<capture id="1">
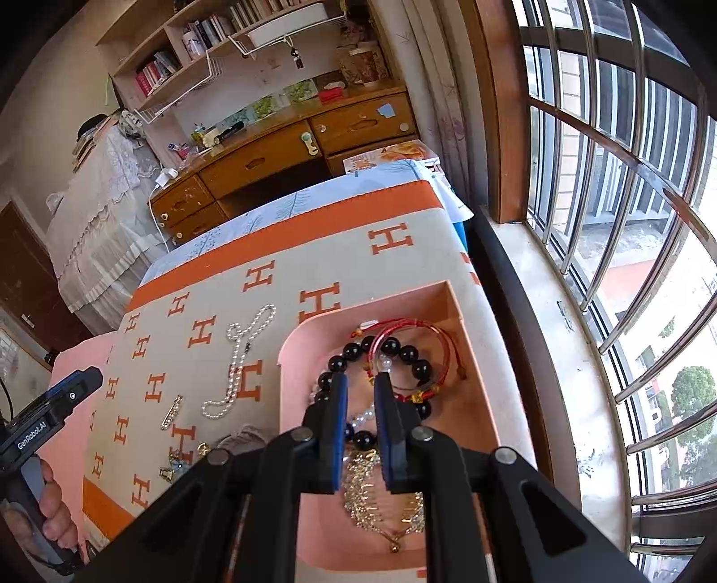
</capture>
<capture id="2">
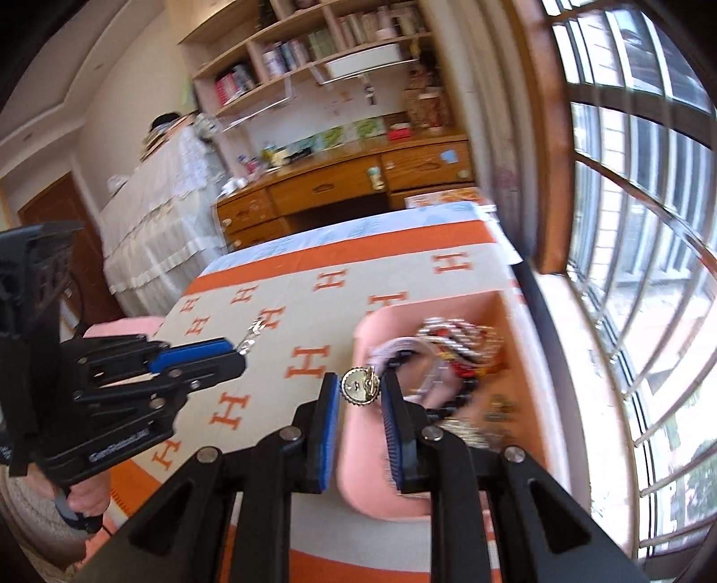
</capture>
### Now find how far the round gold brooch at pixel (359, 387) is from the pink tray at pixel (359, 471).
approximately 3.6 in

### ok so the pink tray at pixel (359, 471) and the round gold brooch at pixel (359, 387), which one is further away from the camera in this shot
the pink tray

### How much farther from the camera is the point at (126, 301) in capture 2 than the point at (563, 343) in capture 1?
48.4 in

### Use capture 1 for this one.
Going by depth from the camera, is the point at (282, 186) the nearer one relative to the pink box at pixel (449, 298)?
no

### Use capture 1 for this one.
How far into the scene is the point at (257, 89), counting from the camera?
approximately 39.1 in

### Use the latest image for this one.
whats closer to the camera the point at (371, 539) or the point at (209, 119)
the point at (371, 539)

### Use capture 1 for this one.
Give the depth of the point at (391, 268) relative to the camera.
approximately 10.9 in

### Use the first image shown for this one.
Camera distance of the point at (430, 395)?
approximately 6.7 in

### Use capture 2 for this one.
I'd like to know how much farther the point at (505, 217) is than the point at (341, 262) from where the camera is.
approximately 18.6 in

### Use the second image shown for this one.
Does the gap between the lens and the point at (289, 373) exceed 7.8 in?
yes

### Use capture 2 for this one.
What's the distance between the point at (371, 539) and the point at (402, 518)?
approximately 2.2 in

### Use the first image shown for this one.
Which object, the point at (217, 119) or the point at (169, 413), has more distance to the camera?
the point at (217, 119)

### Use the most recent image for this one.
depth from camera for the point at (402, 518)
approximately 4.7 in

